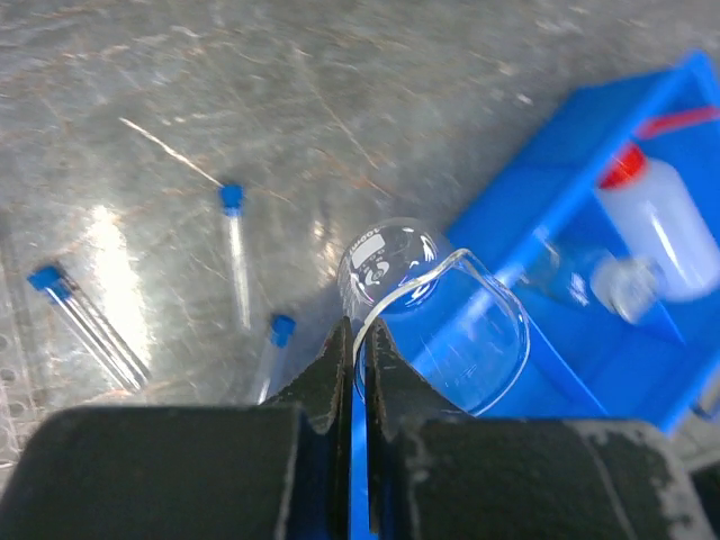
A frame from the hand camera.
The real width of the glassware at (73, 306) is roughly 2 cm.
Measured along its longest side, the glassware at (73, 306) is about 9 cm.
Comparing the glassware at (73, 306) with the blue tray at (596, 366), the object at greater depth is the blue tray.
